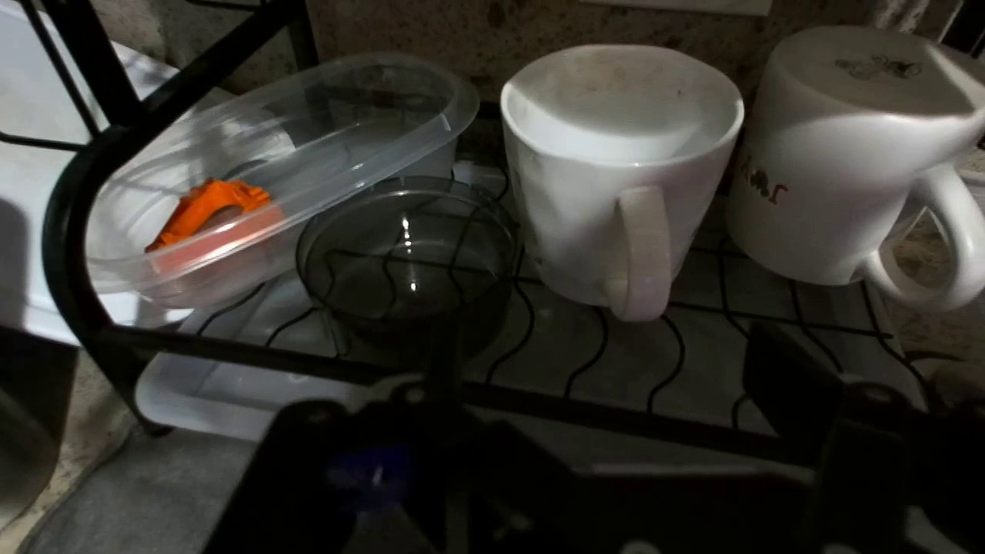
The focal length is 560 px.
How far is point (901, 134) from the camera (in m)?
0.236
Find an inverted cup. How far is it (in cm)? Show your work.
Pixel: (846, 169)
Edge pixels: (845, 285), (908, 34)
Span in pixels = √((908 - 845)² + (285 - 34)²) = 259 px
Real span ≈ 12.7 cm
Distance from the camera = focal length · real span / span in pixels = 560 · 12.7 / 259 = 27.5 cm
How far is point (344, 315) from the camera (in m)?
0.243
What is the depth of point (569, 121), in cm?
29.4
